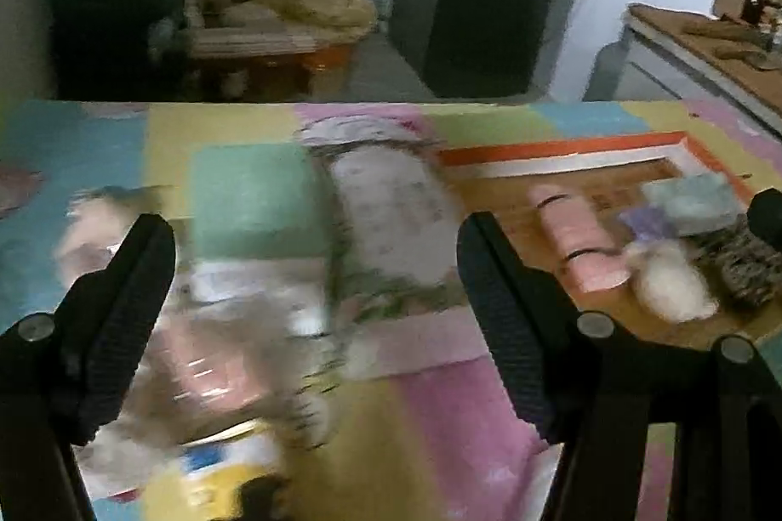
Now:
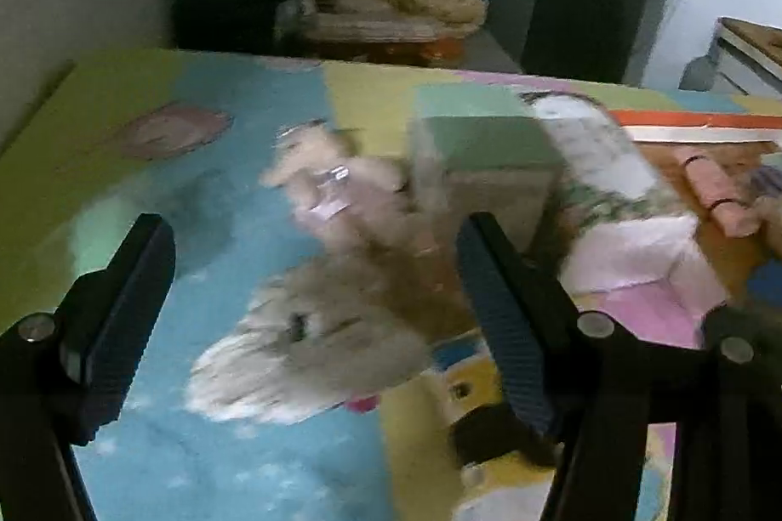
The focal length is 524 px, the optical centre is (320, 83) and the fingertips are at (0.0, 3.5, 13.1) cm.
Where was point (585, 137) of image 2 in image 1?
[386, 202]
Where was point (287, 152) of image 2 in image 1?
[70, 226]
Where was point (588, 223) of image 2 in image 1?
[364, 318]
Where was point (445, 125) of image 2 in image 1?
[215, 200]
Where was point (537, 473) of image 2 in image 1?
out of view
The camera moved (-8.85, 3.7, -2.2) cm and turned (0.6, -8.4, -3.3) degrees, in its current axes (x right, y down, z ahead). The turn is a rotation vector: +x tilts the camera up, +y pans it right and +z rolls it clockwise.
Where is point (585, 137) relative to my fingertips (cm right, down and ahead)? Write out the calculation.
In image 1: (386, 202)
Lens distortion: too large to triangulate
Depth by eye: about 28.8 cm
Right of the camera: about 16.1 cm
Down from the camera: about 3.3 cm
Offset = (right, down, depth) - fingertips = (16.1, 3.3, 28.8) - (0.0, 3.5, 13.1) = (16.1, -0.2, 15.7) cm
Between the fingers? no
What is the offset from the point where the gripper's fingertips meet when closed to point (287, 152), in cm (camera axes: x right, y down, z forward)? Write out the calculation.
In image 1: (70, 226)
Lens distortion: too large to triangulate
Depth by eye: about 31.5 cm
Right of the camera = (x - centre x) * depth / focal length = (287 - 320) * 31.5 / 524 = -2.0 cm
Down from the camera = (y - centre y) * depth / focal length = (152 - 83) * 31.5 / 524 = 4.1 cm
Offset = (right, down, depth) - fingertips = (-2.0, 4.1, 31.5) - (0.0, 3.5, 13.1) = (-2.0, 0.6, 18.4) cm
Between the fingers? no
